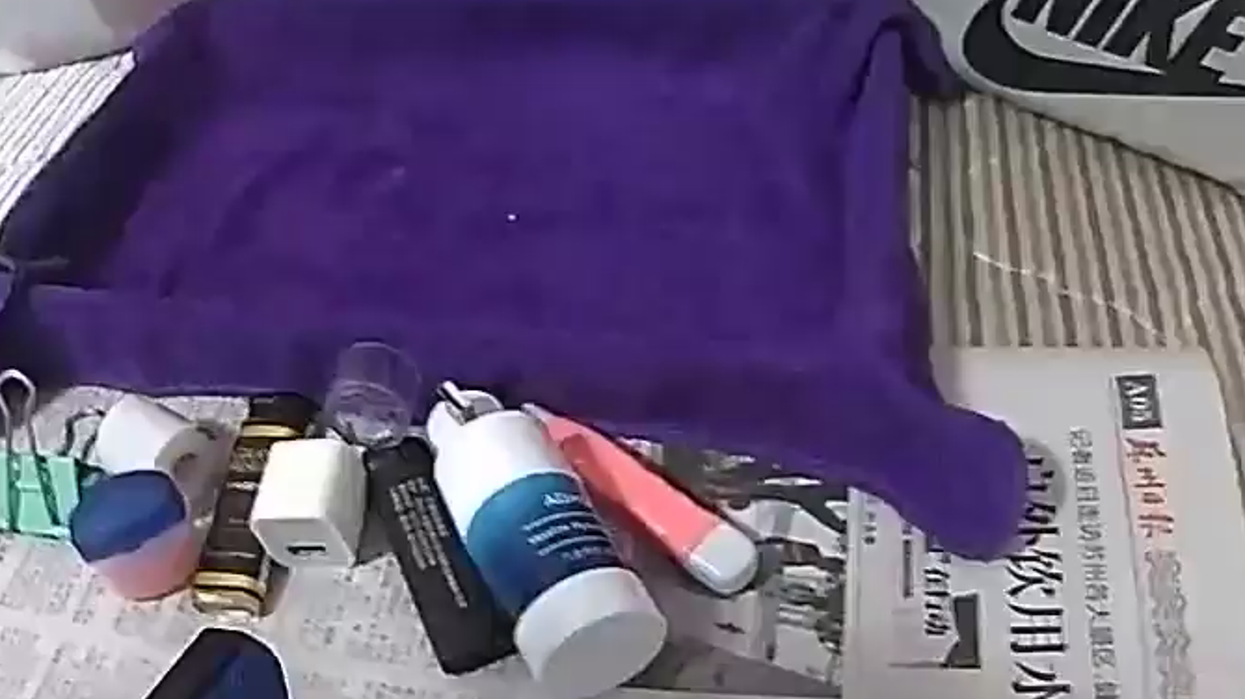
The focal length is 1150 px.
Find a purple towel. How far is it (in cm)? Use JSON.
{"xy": [620, 203], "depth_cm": 41.4}
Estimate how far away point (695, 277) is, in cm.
38.4
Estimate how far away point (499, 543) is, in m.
0.279
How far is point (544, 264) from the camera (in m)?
0.391
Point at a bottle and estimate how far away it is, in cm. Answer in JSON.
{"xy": [589, 623], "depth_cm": 26.0}
